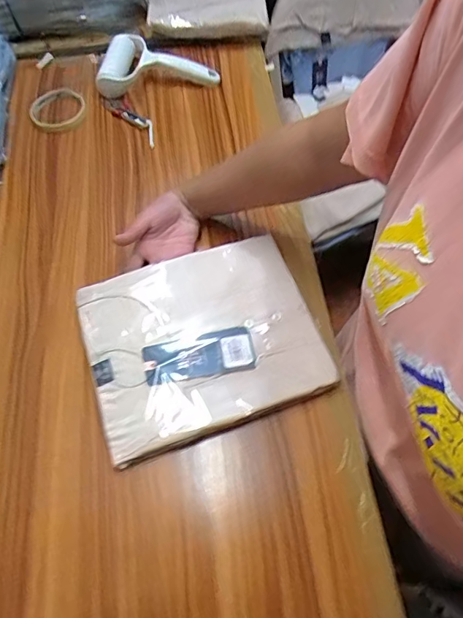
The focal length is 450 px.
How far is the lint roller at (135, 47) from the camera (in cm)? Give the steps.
Edges: (96, 88), (217, 72)
Physical size ~ 20.5 cm
Size in the image = sqrt((217 - 96)**2 + (88 - 72)**2) = 122 px
Depth = focal length * physical size / size in the image = 450 * 20.5 / 122 = 75.6 cm
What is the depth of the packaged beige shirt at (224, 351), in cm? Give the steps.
Edges: (94, 385), (306, 303)
Physical size ~ 26.0 cm
Size in the image = sqrt((306 - 94)**2 + (385 - 303)**2) = 227 px
Depth = focal length * physical size / size in the image = 450 * 26.0 / 227 = 51.5 cm
